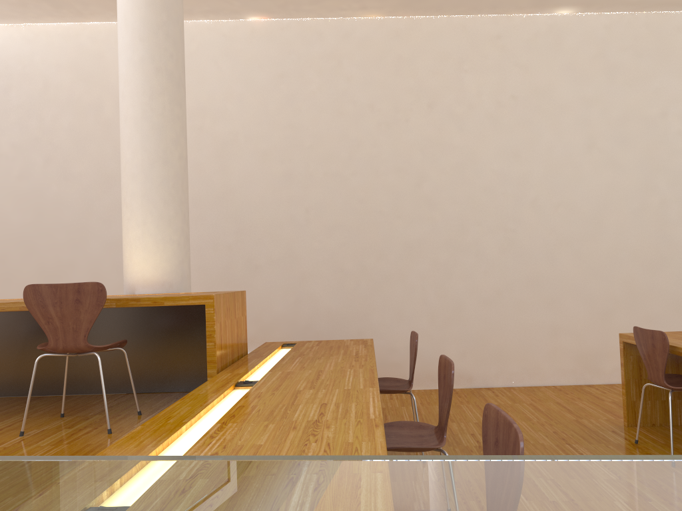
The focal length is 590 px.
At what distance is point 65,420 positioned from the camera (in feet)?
9.73

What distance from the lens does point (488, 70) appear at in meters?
5.43

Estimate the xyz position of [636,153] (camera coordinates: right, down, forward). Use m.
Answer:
(2.67, -0.93, 5.34)

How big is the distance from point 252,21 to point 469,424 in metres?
4.05

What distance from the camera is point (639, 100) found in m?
5.36

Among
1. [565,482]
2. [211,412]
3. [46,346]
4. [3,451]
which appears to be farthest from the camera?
[46,346]

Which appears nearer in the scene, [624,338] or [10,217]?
[624,338]

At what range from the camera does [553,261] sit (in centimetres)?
534

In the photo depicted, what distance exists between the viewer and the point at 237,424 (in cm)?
181

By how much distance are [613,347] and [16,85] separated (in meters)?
6.04

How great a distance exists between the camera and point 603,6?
5283 millimetres

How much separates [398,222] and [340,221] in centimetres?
54

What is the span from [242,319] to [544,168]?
3272 mm

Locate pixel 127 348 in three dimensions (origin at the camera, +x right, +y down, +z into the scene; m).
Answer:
(-1.32, 0.57, 3.65)

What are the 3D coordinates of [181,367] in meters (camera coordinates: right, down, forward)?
(-0.98, 0.69, 3.63)

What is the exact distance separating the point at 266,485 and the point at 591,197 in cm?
512

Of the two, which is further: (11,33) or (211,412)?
(11,33)

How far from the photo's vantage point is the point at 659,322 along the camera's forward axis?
17.3 feet

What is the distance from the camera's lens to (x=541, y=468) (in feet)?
2.79

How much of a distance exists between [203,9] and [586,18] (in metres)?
3.49

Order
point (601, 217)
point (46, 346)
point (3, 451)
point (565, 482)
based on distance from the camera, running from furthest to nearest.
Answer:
point (601, 217)
point (46, 346)
point (3, 451)
point (565, 482)

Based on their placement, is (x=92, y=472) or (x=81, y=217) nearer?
(x=92, y=472)

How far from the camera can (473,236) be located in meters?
5.38
